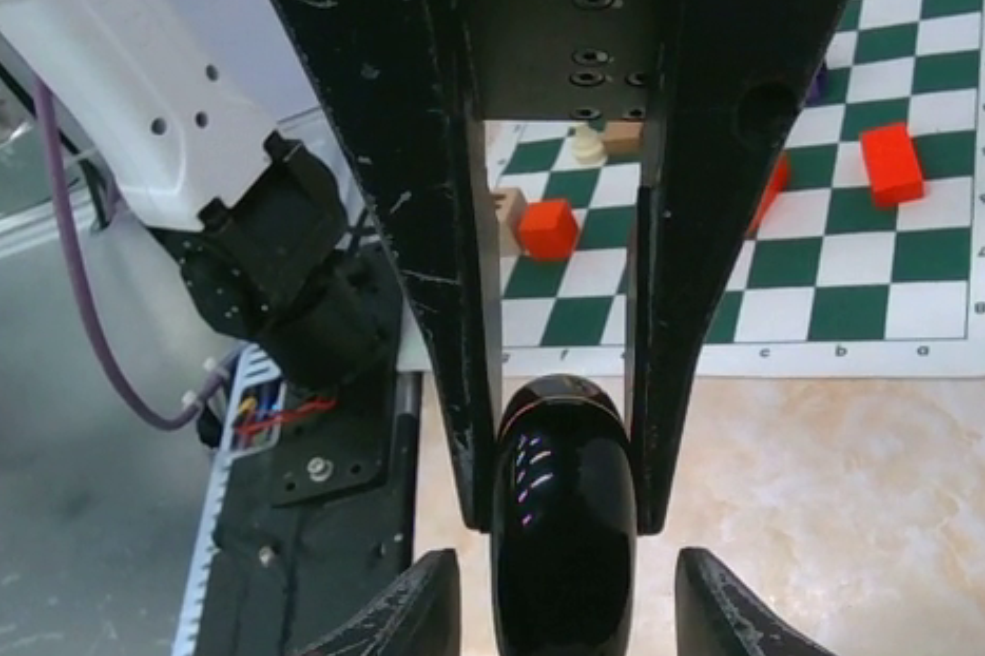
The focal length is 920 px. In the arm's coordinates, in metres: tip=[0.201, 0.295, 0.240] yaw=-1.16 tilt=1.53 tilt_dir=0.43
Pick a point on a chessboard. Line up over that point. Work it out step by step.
Chessboard: pixel (870, 296)
Going straight down, the gripper lands at: (568, 570)
Gap right in the picture ≈ 0.085 m
Gap up in the picture ≈ 0.264 m
Picture right, in the arm's axes = (cos(yaw), sin(yaw)) = (cos(-1.16), sin(-1.16)) = (0.399, -0.917)
Picture up, in the arm's axes = (-sin(yaw), cos(yaw)) = (0.917, 0.399)
Move = gap right * picture right + gap up * picture up = 0.085 * (0.399, -0.917) + 0.264 * (0.917, 0.399) = (0.276, 0.027) m
Goal = tip + move = (0.201, 0.295) + (0.276, 0.027) = (0.477, 0.322) m
Distance to move = sqrt(0.276^2 + 0.027^2) = 0.277 m
Lined up before the move (within 0.02 m)? 0.277 >= 0.02, so no
